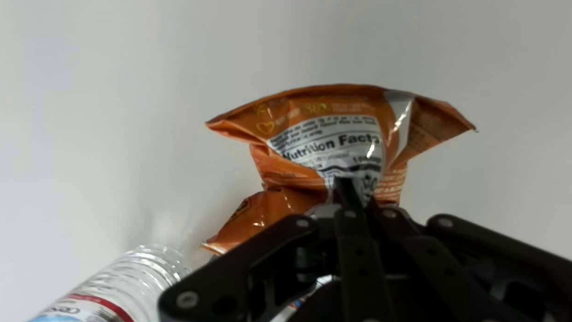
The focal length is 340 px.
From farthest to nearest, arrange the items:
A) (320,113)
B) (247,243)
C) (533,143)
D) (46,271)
(46,271), (533,143), (320,113), (247,243)

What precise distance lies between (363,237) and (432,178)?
0.625 feet

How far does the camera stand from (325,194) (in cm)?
16.1

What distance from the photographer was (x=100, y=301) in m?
0.182

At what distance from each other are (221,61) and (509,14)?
223 millimetres

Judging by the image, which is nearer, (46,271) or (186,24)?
(186,24)

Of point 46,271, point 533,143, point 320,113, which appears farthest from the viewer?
point 46,271

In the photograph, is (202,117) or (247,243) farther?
(202,117)

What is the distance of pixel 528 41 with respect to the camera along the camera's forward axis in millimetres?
259

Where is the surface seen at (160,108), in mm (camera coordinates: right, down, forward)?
(-100, -42, 274)

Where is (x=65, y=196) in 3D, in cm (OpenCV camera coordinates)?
(-18.2, 2.9, 28.3)

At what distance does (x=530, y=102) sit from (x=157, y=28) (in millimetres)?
297

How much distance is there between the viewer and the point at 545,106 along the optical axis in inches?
10.35

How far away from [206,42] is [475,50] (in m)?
0.209

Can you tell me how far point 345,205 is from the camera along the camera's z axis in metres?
0.137

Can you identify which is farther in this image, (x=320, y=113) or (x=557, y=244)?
(x=557, y=244)

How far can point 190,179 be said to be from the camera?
0.913 ft

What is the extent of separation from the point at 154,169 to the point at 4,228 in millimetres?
137

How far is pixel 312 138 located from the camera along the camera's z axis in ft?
0.483

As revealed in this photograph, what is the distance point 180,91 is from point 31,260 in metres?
0.191

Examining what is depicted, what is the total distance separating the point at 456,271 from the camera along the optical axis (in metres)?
0.089

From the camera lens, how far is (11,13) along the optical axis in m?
0.270

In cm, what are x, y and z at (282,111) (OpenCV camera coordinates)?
(-0.1, -2.2, 15.1)
